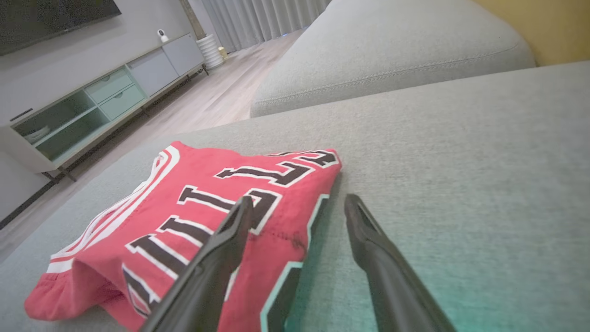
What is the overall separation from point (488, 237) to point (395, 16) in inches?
23.86

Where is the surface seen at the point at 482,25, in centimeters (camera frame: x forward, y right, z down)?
(38.5, 33.3, -28.4)

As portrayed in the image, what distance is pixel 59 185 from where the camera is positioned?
1698 mm

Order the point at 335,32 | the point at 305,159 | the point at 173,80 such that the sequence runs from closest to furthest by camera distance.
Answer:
the point at 305,159, the point at 335,32, the point at 173,80

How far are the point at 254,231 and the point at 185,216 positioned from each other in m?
0.04

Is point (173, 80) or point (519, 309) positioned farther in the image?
point (173, 80)

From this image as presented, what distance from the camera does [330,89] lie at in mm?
442

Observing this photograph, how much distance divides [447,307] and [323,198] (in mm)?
76

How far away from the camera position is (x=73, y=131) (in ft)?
5.79

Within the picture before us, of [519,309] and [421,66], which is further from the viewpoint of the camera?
[421,66]

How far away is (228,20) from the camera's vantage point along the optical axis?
10.612 feet

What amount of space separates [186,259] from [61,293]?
13.8 centimetres

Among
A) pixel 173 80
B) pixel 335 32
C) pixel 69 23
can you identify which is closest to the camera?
pixel 335 32

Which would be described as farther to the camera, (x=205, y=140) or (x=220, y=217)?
(x=205, y=140)

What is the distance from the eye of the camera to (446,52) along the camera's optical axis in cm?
36.6

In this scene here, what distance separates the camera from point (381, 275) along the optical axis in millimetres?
69

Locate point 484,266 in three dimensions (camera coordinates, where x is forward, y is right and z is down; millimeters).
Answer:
(97, 83, 36)

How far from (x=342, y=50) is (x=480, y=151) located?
0.42 metres

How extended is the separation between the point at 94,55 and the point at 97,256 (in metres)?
2.82

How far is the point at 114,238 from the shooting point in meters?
0.13

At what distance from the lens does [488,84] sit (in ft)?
0.67

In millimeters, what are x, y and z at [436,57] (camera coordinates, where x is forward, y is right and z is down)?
(370, 234, -211)

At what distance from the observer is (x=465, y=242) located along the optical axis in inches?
4.17
